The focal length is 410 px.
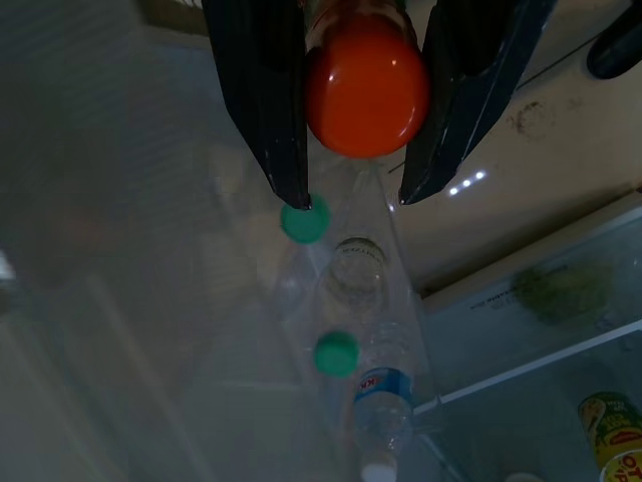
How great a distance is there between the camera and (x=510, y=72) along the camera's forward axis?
0.067m

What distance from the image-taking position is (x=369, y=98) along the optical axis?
7.5 centimetres

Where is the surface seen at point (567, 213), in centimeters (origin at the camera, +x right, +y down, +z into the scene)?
(19.9, -1.9, 32.8)

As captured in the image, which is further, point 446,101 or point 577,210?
point 577,210

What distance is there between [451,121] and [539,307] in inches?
12.28

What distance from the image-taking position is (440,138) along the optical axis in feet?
0.251

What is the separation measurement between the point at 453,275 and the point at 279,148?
291 millimetres

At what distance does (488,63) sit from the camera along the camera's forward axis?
2.54 inches

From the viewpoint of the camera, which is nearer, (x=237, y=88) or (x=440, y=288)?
(x=237, y=88)

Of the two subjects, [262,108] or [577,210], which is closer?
[262,108]

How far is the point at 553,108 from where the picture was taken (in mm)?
307

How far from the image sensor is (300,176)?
0.281 feet

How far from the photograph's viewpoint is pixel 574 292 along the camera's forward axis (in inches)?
12.76

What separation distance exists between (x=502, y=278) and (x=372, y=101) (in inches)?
11.54

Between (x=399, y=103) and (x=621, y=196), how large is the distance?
0.327 metres

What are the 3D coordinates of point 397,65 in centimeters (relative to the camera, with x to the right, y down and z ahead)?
(1.4, -3.0, 7.2)

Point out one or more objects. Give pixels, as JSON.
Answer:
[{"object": "orange-capped clear bottle", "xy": [366, 84]}]

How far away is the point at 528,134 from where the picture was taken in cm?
31.5
